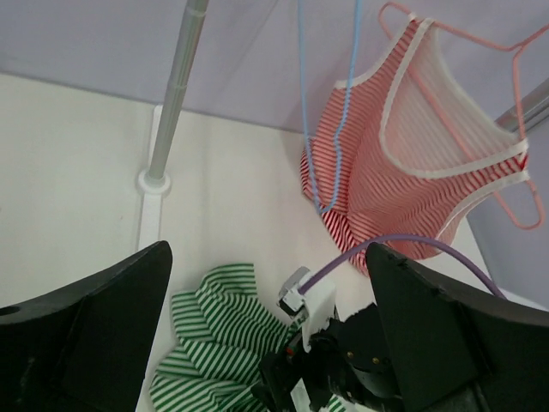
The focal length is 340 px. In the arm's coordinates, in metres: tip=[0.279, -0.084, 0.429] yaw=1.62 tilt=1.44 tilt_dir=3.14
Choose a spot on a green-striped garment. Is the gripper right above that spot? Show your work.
Green-striped garment: at (226, 330)
Going straight down, the gripper lands at: (170, 365)
Error right in the image ≈ 0.073 m
Error up in the image ≈ 0.050 m
Image right, in the arm's axes = (cos(yaw), sin(yaw)) = (cos(1.62), sin(1.62)) = (-0.049, 0.999)
Image up, in the arm's axes = (-sin(yaw), cos(yaw)) = (-0.999, -0.049)
Move = error right × image right + error up × image up = 0.073 × (-0.049, 0.999) + 0.050 × (-0.999, -0.049) = (-0.054, 0.070) m
Goal = tip + move = (0.279, -0.084) + (-0.054, 0.070) = (0.225, -0.014) m
Length of the move = √((-0.054)² + 0.070²) = 0.088 m
Lined up (within 0.02 m)? 0.088 ≥ 0.02, so no
